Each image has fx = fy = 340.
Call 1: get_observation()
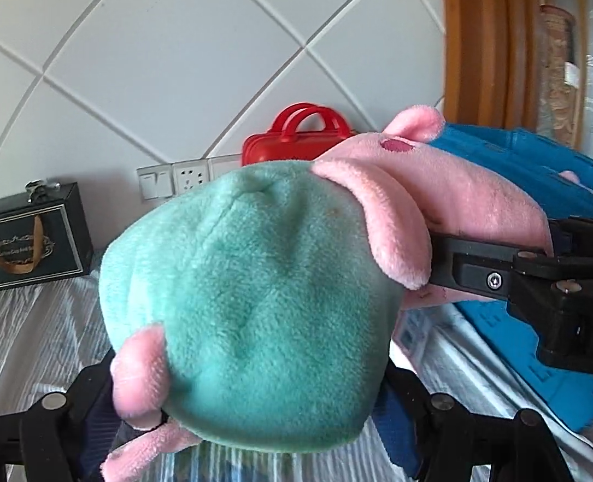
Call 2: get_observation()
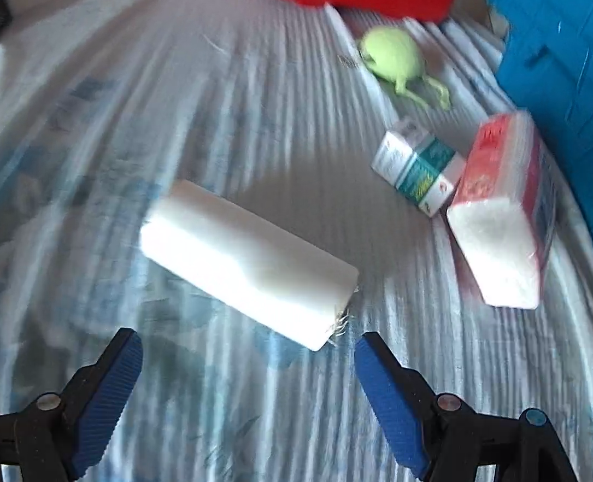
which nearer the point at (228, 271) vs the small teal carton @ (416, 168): the point at (228, 271)
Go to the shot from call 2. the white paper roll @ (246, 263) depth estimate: 146 millimetres
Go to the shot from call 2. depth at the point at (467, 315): 202 millimetres
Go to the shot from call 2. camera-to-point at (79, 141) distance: 205 millimetres
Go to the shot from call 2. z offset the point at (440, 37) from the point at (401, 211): 159 millimetres
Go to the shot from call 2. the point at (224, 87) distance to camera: 256 millimetres
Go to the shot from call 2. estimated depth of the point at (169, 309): 167 millimetres
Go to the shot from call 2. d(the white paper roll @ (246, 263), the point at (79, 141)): 172 millimetres
